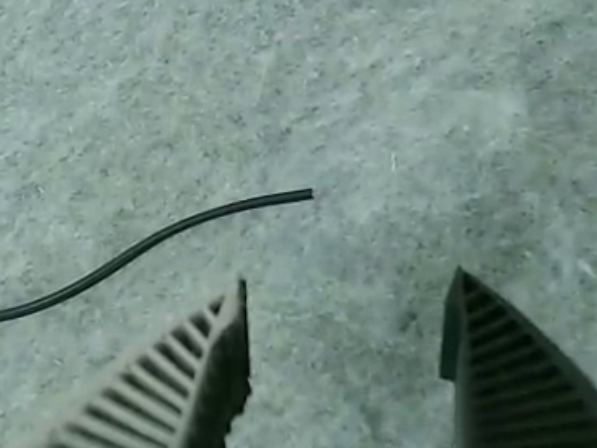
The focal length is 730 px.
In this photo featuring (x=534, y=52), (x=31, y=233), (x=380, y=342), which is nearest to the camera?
(x=380, y=342)

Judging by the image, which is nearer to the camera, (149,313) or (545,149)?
(545,149)

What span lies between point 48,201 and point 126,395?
21.1cm

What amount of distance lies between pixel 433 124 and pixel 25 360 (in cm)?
16.0

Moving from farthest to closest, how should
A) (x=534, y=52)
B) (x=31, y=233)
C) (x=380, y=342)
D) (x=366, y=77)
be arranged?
(x=31, y=233) → (x=366, y=77) → (x=534, y=52) → (x=380, y=342)

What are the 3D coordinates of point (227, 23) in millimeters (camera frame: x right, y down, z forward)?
(-30, -85, 307)

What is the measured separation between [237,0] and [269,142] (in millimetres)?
83

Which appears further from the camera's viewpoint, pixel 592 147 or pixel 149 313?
pixel 149 313

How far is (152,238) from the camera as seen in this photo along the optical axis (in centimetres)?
26.4

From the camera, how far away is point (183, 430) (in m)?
0.093

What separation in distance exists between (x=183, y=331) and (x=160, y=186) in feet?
0.557

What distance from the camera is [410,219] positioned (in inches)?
8.98

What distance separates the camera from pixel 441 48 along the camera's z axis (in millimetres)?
257

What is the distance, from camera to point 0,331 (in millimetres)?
270

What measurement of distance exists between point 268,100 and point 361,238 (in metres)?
0.075

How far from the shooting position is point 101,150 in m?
0.298

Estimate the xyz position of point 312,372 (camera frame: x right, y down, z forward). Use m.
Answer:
(0.004, 0.043, 0.216)

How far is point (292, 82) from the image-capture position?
0.276 metres

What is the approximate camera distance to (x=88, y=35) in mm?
340

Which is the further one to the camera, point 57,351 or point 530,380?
point 57,351

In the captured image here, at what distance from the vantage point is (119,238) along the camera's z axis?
0.271m

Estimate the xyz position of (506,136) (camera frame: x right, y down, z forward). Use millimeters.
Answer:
(66, -28, 229)

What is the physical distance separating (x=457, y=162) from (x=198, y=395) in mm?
152
